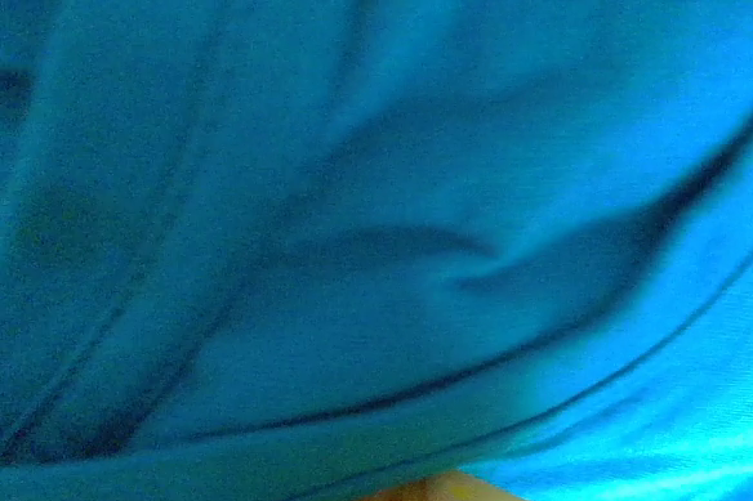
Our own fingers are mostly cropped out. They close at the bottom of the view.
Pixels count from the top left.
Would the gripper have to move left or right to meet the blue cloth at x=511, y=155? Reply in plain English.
The blue cloth at x=511, y=155 lies to the gripper's right.
